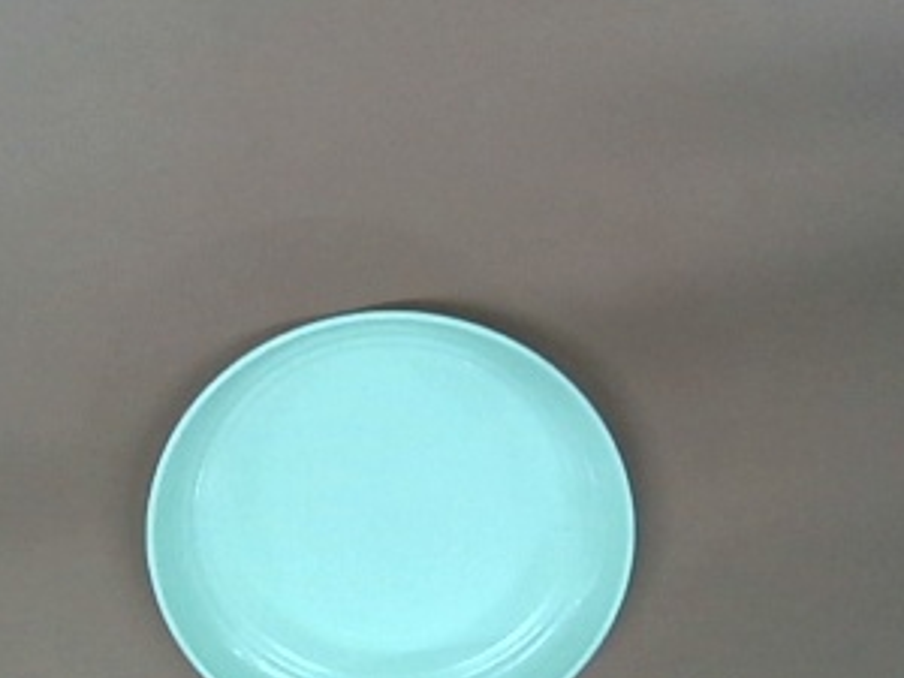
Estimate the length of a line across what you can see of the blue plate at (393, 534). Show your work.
True span ≈ 19.7 cm
Edges: (149, 531), (631, 531)
Apparent span = 631 - 149 = 482 px
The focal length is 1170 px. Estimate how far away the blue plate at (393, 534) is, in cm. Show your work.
Depth = focal length × true span / apparent span = 1170 × 19.7 / 482 = 47.8 cm
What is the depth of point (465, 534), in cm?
49.8
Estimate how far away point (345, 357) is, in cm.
47.5
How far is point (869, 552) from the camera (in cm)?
50.8
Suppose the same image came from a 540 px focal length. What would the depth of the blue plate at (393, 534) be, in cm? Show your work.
Depth = focal length × true span / apparent span = 540 × 19.7 / 482 = 22.1 cm
